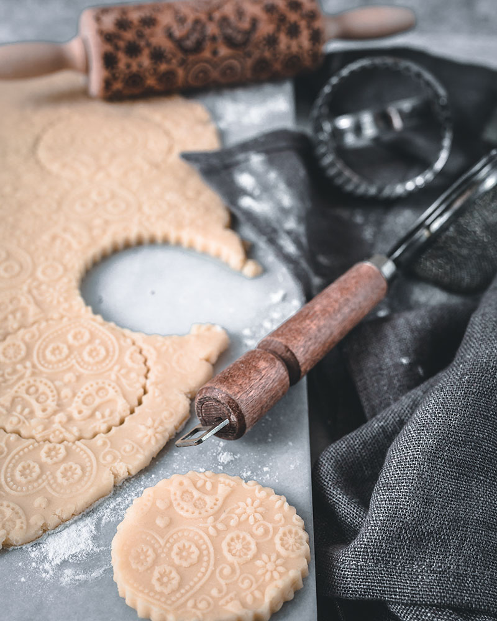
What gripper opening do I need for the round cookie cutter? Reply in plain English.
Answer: From the image, the width of the round cookie cutter is estimated at 3.0 inches.
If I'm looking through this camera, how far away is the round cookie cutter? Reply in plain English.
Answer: The camera sees the round cookie cutter at a depth of 18.9 inches.
